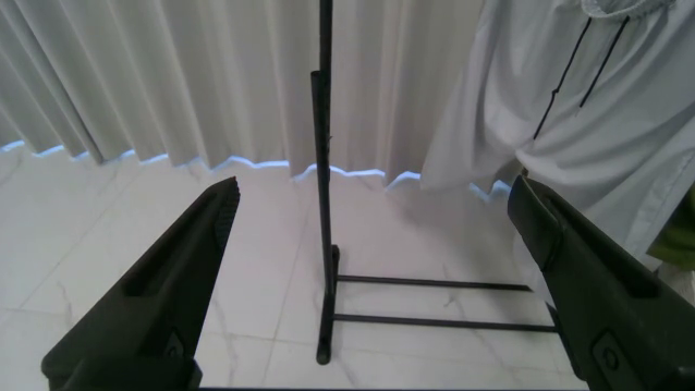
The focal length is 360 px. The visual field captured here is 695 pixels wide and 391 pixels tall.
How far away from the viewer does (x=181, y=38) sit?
1.251 metres

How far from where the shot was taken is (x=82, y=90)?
1.406 metres

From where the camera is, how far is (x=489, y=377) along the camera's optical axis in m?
0.977

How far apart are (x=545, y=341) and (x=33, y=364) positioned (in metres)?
1.462

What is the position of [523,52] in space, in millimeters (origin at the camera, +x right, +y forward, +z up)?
(315, 633, 255)

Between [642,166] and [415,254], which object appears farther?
[415,254]

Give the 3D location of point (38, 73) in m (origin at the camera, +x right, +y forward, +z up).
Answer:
(-1.200, 1.359, 0.475)

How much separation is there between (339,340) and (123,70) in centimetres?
127.0

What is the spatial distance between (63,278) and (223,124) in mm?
813

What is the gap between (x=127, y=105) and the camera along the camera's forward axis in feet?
4.752

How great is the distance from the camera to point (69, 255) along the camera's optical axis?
1.233m

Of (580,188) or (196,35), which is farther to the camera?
(196,35)

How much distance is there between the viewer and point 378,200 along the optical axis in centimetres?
149.8

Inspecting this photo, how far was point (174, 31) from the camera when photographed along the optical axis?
1223mm

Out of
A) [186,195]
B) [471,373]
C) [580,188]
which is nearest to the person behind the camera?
[580,188]

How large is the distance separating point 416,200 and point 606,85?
99.0 cm

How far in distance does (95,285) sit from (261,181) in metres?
0.723

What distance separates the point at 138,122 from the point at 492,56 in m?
1.432

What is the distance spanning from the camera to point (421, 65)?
1272 mm

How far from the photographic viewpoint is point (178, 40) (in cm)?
124.7

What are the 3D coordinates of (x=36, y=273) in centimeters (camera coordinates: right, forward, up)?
(-104.6, 117.2, -26.4)

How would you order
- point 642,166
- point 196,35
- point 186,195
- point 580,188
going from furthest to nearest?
1. point 186,195
2. point 196,35
3. point 580,188
4. point 642,166

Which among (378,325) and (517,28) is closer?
(517,28)
